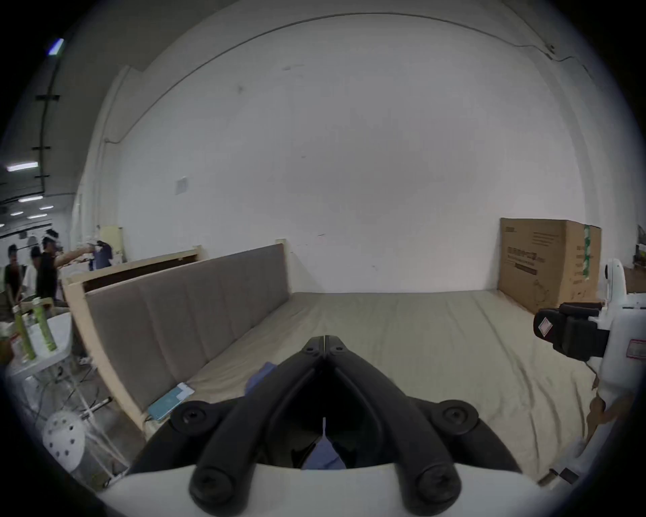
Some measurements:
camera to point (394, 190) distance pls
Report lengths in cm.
Approximately 108.6 cm.
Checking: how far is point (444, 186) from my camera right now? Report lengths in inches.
Depth: 39.4 in.
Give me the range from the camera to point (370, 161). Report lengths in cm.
I'd say 108.8 cm.
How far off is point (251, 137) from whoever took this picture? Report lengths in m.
I'd estimate 1.241 m.
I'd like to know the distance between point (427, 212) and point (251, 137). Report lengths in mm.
Around 1397 mm, point to point.
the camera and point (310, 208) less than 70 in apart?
Yes
